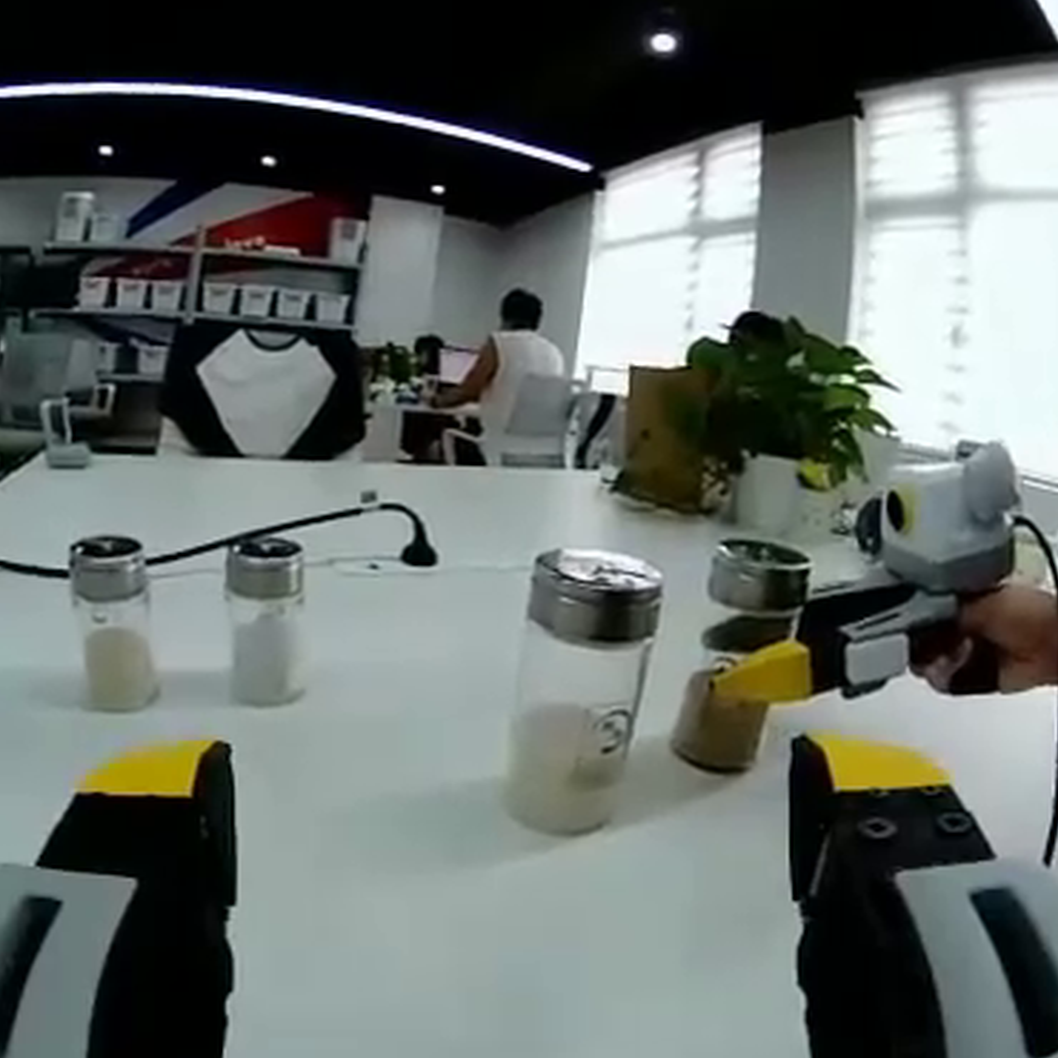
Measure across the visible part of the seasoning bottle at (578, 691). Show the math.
Real size ≈ 4.9 cm
Endpoints: (520, 684), (639, 700)
Size in the image = √((639 - 520)² + (700 - 684)²) = 120 px
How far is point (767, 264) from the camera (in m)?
2.798
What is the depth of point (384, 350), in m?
3.272
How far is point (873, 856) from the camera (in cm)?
6.4
